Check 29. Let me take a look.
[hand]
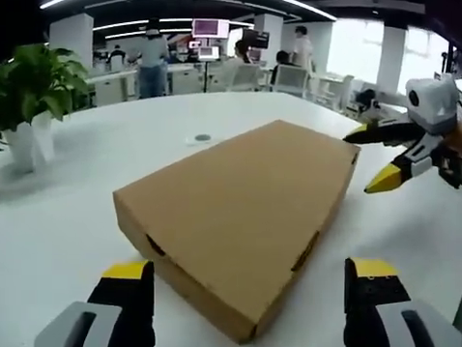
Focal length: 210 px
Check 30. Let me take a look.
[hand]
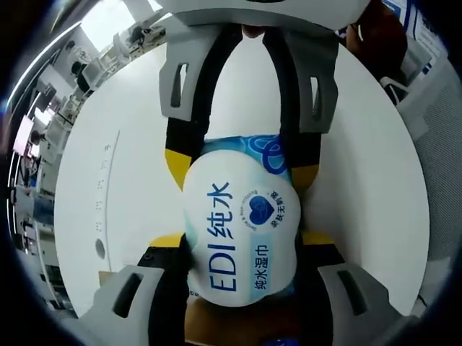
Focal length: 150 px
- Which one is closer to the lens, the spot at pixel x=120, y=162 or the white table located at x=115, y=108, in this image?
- the spot at pixel x=120, y=162
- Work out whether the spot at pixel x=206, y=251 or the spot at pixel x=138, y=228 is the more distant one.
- the spot at pixel x=138, y=228
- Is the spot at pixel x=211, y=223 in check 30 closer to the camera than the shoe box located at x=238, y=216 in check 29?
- yes
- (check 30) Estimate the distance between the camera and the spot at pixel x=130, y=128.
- 24.0cm
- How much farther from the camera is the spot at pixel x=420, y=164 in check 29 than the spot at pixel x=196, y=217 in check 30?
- 4.9cm
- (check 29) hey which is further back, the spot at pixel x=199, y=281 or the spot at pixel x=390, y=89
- the spot at pixel x=390, y=89
